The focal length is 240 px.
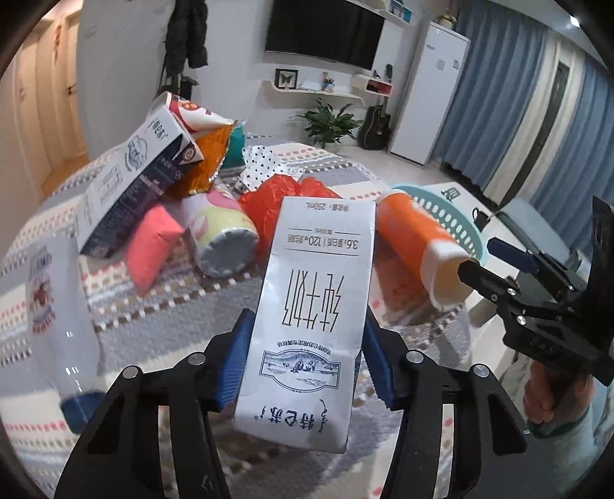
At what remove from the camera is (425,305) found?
0.666 feet

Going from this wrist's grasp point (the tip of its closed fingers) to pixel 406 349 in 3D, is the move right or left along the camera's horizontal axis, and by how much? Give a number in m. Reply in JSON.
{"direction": "right", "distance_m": 0.039}

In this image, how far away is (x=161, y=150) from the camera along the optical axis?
0.13 metres

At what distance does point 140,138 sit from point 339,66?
7.185ft

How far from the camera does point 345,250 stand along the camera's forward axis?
0.12 meters

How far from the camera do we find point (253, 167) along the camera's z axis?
251mm

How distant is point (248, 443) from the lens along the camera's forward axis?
10.8 cm

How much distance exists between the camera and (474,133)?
1.87m

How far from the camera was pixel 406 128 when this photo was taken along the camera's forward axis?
6.997ft

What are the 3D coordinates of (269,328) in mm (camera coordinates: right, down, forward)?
(-17, 35, 106)

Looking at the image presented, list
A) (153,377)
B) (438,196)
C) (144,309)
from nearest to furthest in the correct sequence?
(153,377)
(144,309)
(438,196)

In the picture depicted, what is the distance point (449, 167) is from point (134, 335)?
3.18 m

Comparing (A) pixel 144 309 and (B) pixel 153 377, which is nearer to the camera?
(B) pixel 153 377

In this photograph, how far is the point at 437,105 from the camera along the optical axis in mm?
1827

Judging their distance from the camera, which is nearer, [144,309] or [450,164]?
[144,309]

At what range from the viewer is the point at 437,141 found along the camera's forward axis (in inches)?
90.25

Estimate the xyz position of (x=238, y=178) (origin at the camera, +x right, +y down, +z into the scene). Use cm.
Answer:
(-7.7, -8.5, 24.7)

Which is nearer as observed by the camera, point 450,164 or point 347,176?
point 347,176

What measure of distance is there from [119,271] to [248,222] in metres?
0.13

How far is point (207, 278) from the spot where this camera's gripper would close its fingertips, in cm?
9.4

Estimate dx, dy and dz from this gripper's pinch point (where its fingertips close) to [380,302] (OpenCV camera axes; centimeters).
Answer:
(6.4, 0.6, 6.5)

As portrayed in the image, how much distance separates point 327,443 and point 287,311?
0.06m

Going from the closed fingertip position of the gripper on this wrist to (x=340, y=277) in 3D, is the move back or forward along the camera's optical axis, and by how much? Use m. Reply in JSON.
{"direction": "back", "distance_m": 0.019}

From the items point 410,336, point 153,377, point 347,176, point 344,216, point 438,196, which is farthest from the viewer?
point 438,196

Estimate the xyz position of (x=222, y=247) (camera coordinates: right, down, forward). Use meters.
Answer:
(-0.057, -0.005, 0.152)

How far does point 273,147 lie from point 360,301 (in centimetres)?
31.0

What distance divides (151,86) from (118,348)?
171.2 cm
